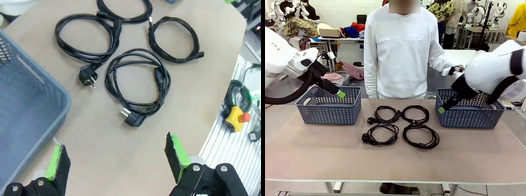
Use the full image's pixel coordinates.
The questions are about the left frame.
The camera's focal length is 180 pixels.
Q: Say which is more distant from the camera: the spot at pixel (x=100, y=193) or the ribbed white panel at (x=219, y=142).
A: The ribbed white panel at (x=219, y=142) is the farther one.
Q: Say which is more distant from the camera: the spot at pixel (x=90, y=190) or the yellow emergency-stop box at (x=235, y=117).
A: The yellow emergency-stop box at (x=235, y=117) is the farther one.
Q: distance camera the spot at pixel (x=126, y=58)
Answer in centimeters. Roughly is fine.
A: 44 centimeters, roughly.
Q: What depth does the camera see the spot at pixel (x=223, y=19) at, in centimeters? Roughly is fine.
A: 62 centimeters, roughly.
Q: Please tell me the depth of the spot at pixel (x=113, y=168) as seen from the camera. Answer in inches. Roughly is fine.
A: Roughly 14 inches from the viewpoint.
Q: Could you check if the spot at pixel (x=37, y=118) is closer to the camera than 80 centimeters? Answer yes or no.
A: yes
